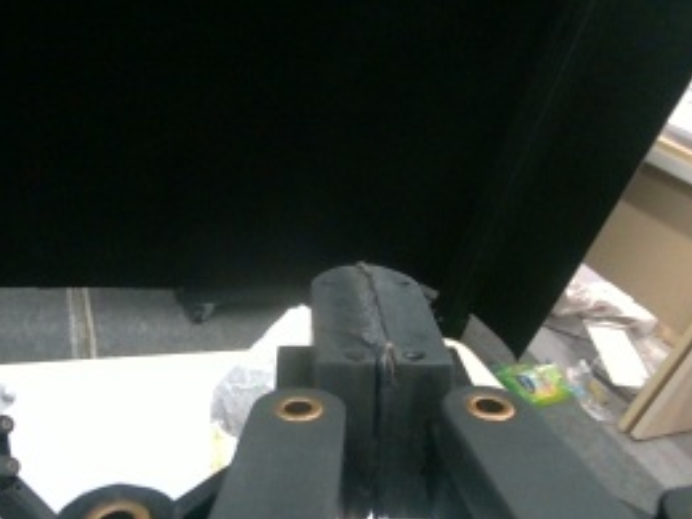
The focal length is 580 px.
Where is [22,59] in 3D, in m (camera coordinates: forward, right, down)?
(0.929, -0.538, -0.333)

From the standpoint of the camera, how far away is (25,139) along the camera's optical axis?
99.2 centimetres

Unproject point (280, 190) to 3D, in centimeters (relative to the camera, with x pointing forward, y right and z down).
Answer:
(124.9, -14.3, -14.9)

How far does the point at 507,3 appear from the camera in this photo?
1.232m

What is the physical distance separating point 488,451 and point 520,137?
4.629ft

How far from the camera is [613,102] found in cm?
130.1

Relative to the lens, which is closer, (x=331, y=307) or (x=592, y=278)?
(x=331, y=307)

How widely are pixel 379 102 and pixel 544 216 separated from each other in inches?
20.26

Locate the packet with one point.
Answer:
[243, 395]

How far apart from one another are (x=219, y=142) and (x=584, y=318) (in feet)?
5.042

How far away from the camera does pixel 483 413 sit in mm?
73

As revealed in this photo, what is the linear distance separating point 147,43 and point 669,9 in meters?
1.015

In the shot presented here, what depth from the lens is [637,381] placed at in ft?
5.846

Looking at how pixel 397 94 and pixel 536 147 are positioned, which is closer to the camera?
pixel 397 94

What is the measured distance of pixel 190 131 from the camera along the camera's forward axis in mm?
1103

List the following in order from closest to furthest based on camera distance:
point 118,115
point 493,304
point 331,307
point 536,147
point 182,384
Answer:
point 331,307, point 182,384, point 118,115, point 536,147, point 493,304

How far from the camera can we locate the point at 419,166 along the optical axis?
1360mm

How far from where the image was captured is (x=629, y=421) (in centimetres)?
163.5
